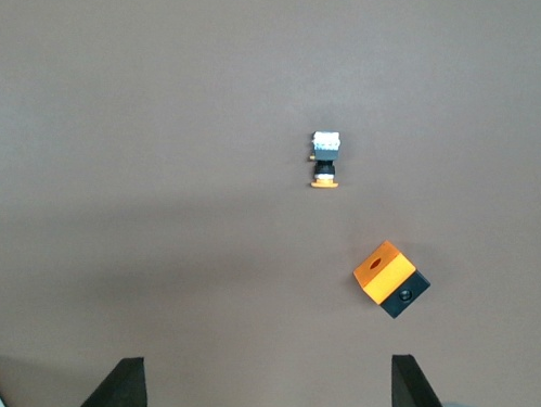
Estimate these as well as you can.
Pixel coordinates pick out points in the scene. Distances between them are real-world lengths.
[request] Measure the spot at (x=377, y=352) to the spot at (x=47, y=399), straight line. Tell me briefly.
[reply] Around 20.7 inches, point to point.
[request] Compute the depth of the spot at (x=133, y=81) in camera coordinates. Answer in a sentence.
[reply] Its depth is about 23.2 inches.
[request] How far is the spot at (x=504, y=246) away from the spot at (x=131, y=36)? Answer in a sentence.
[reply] They're about 24.5 inches apart.
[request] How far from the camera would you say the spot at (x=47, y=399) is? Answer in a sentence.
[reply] The spot at (x=47, y=399) sits about 26.3 inches away.
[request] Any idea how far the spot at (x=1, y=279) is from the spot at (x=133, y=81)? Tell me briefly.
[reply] About 13.8 inches.
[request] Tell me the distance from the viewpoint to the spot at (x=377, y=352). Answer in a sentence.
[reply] The depth is 25.7 inches.
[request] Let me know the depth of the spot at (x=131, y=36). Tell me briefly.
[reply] About 22.8 inches from the camera.
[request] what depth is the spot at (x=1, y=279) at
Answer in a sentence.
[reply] The spot at (x=1, y=279) sits about 25.1 inches away.
